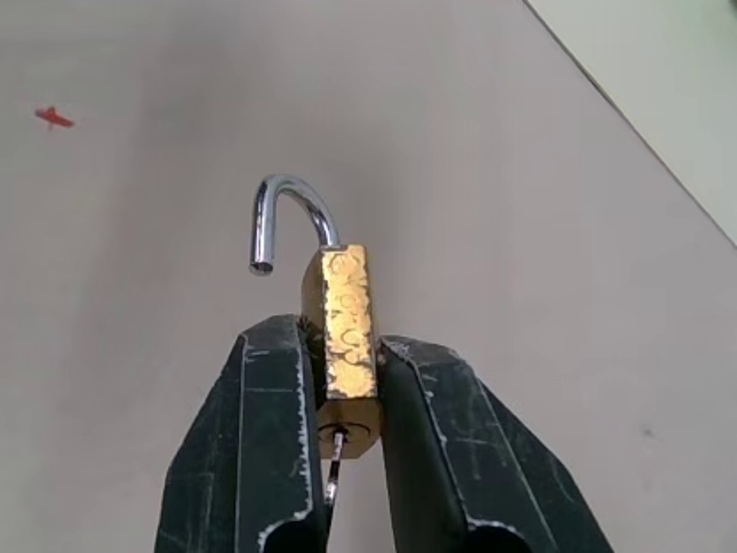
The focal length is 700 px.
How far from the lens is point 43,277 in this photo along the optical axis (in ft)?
0.649

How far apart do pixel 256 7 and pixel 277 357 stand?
0.232 metres

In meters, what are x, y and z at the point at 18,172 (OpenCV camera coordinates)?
(-0.113, -0.034, 0.216)

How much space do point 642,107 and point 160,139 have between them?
0.621 ft

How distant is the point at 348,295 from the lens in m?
0.104

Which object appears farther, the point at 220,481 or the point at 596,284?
the point at 596,284

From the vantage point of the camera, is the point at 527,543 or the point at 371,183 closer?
the point at 527,543

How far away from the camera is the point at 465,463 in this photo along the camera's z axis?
70 mm

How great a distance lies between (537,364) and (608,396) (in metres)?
0.023

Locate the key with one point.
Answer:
[335, 467]

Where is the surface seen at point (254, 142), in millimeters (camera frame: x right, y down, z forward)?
(-40, -47, 242)

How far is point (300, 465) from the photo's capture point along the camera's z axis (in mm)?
66

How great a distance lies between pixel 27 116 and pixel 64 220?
0.047 m

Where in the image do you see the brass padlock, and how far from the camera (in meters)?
[342, 342], 0.097 meters

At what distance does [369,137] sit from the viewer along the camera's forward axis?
255 millimetres

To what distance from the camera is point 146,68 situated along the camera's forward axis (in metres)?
0.251

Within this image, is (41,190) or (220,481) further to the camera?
(41,190)

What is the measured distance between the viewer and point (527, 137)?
10.69 inches

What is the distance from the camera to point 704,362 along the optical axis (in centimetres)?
22.8
